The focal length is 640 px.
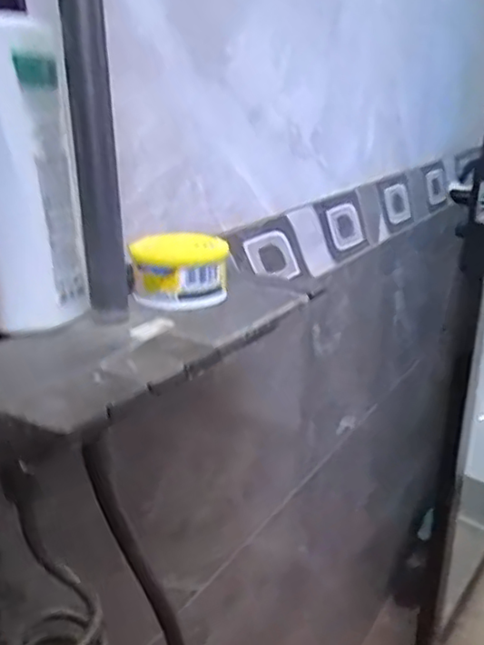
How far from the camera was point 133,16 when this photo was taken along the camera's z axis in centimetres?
41.6

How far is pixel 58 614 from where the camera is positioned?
39.0cm

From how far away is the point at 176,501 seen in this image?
66.2 centimetres

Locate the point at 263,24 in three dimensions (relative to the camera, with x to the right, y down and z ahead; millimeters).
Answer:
(22, -298, 644)

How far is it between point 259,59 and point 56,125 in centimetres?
31.9

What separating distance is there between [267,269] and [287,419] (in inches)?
9.69

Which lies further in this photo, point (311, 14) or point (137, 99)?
point (311, 14)

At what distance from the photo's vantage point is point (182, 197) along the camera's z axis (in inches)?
22.33

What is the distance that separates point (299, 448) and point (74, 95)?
661 millimetres

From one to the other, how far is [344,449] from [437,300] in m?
0.44

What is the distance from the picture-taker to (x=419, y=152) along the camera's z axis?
3.601 feet

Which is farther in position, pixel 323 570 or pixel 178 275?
pixel 323 570

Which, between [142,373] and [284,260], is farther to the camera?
[284,260]

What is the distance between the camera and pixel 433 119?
1119mm

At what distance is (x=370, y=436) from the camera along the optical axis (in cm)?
117.4

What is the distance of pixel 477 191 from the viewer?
0.96 m

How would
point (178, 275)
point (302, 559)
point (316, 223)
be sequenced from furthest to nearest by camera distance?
point (302, 559) > point (316, 223) > point (178, 275)

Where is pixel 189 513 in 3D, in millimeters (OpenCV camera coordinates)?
(-57, 208, 689)

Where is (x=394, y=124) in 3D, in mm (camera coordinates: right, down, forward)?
(230, -298, 973)

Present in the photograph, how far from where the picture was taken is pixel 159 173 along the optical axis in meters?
0.53

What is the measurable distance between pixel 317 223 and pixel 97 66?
0.49 m

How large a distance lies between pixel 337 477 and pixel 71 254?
778 millimetres

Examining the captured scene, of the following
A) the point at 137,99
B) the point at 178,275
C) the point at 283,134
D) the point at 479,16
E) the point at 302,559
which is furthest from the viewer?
the point at 479,16
